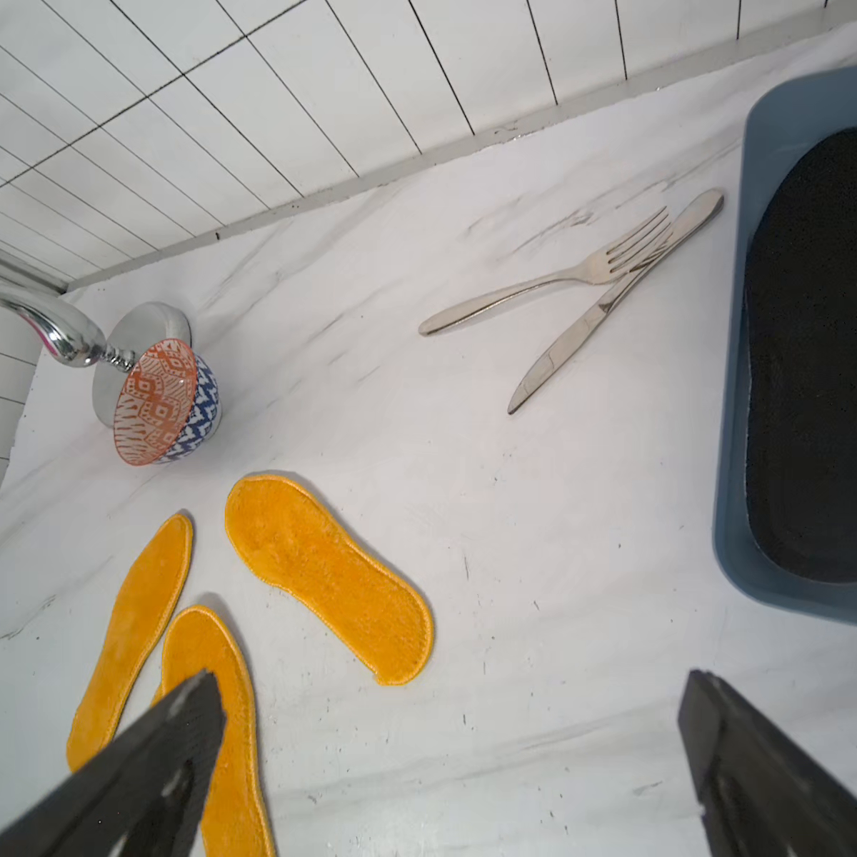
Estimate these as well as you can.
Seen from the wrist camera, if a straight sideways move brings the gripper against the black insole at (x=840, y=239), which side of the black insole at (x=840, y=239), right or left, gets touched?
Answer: left
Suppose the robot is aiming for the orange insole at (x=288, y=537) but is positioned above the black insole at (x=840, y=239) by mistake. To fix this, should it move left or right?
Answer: left
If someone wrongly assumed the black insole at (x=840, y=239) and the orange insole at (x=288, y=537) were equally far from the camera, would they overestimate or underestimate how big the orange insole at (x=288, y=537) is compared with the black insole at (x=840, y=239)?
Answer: underestimate
